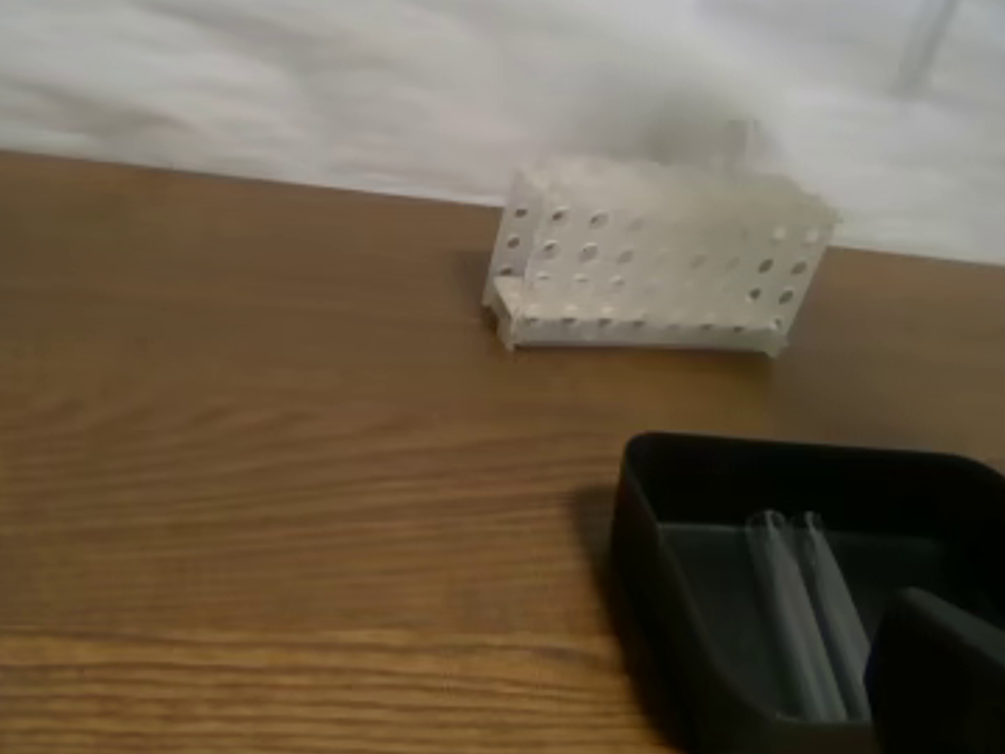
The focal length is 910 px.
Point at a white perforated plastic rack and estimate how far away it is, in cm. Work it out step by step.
Position in the image: (654, 252)
Endpoints: (496, 251), (820, 258)
Size in the image = √((820 - 496)² + (258 - 251)²) = 324 px
Real size ≈ 18.3 cm
Distance = focal length × real size / size in the image = 910 × 18.3 / 324 = 51.4 cm
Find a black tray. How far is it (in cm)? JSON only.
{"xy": [933, 526], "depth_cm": 40.6}
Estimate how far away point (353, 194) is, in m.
0.645
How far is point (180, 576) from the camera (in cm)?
32.6
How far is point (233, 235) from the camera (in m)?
0.556
